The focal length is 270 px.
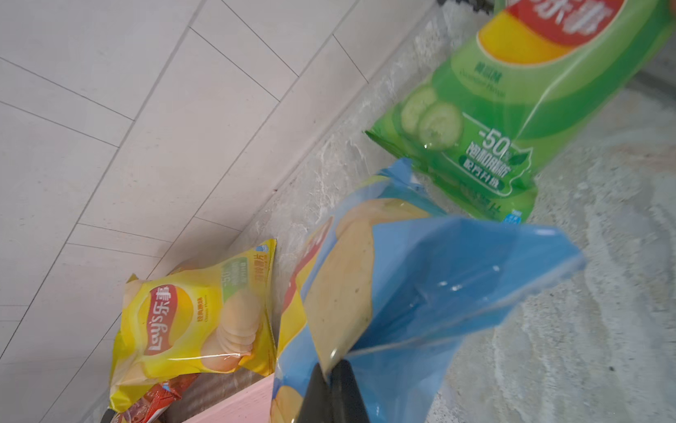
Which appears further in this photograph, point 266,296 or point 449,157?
point 266,296

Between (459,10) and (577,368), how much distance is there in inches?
13.15

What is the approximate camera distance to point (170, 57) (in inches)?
10.35

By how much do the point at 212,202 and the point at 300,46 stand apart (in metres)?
0.24

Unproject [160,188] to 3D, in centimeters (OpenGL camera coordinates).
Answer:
(-23.1, 2.8, -35.1)

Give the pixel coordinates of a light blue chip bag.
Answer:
(439, 288)

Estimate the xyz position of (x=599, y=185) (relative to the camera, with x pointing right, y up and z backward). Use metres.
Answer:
(0.195, 0.018, -0.209)

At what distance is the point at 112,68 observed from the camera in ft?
0.81

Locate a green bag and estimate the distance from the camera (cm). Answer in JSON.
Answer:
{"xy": [502, 104], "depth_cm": 19.2}

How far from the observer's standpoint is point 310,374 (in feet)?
0.27

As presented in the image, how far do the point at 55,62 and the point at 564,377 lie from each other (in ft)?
1.51

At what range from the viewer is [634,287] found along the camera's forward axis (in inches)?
7.40

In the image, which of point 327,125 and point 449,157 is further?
point 327,125

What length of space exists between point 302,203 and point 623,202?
1.045 ft

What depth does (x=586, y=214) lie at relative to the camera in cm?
21.0

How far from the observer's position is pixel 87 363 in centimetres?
52.1

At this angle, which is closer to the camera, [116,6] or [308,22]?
[116,6]

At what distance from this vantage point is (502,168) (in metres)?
0.20

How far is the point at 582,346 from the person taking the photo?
196 mm
